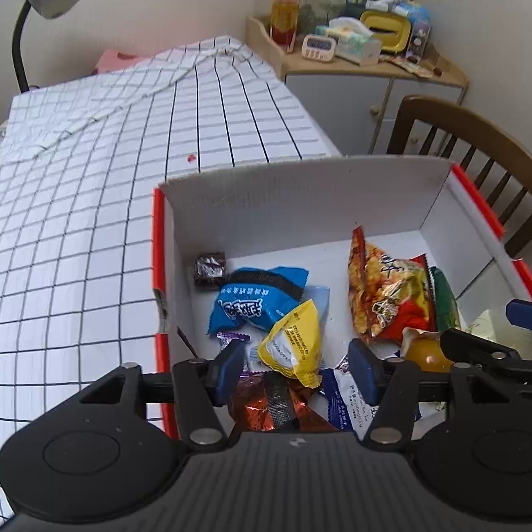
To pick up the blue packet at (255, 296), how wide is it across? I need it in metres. 0.048
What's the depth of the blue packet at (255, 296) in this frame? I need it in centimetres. 23.3
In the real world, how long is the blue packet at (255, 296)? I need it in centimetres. 7.0
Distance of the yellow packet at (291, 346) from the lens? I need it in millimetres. 188
